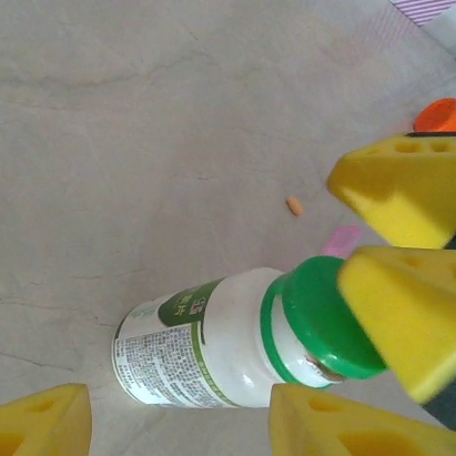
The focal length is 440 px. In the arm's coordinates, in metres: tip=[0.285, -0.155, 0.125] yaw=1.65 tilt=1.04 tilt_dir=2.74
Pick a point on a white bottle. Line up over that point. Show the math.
White bottle: pixel (211, 345)
Spot straight below the gripper: (11, 420)
Error right in the image: about 0.038 m
Error up in the image: about 0.022 m
Image right, in the arm's axes = (cos(yaw), sin(yaw)) = (cos(1.65), sin(1.65)) = (-0.079, 0.997)
Image up, in the arm's axes = (-sin(yaw), cos(yaw)) = (-0.997, -0.079)
Move = error right * image right + error up * image up = 0.038 * (-0.079, 0.997) + 0.022 * (-0.997, -0.079) = (-0.025, 0.036) m
New position = tip + move = (0.285, -0.155) + (-0.025, 0.036) = (0.260, -0.119) m
Distance to move = sqrt((-0.025)^2 + 0.036^2) = 0.044 m
Lined up before moving (within 0.02 m)? 0.044 >= 0.02, so no
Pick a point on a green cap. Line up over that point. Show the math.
Green cap: pixel (320, 317)
Spot straight below the gripper: (11, 420)
Error right in the image: about 0.044 m
Error up in the image: about 0.025 m
Image right, in the arm's axes = (cos(yaw), sin(yaw)) = (cos(1.65), sin(1.65)) = (-0.079, 0.997)
Image up, in the arm's axes = (-sin(yaw), cos(yaw)) = (-0.997, -0.079)
Move = error right * image right + error up * image up = 0.044 * (-0.079, 0.997) + 0.025 * (-0.997, -0.079) = (-0.028, 0.042) m
New position = tip + move = (0.285, -0.155) + (-0.028, 0.042) = (0.257, -0.113) m
Distance to move = sqrt((-0.028)^2 + 0.042^2) = 0.050 m
Lined up before moving (within 0.02 m)? 0.050 >= 0.02, so no
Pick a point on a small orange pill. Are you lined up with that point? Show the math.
Small orange pill: pixel (295, 206)
Spot straight below the gripper: (11, 420)
Error right in the image: about 0.184 m
Error up in the image: about 0.150 m
Image right, in the arm's axes = (cos(yaw), sin(yaw)) = (cos(1.65), sin(1.65)) = (-0.079, 0.997)
Image up, in the arm's axes = (-sin(yaw), cos(yaw)) = (-0.997, -0.079)
Move = error right * image right + error up * image up = 0.184 * (-0.079, 0.997) + 0.150 * (-0.997, -0.079) = (-0.164, 0.172) m
New position = tip + move = (0.285, -0.155) + (-0.164, 0.172) = (0.121, 0.017) m
Distance to move = sqrt((-0.164)^2 + 0.172^2) = 0.238 m
Lined up (within 0.02 m)? 0.238 >= 0.02, so no
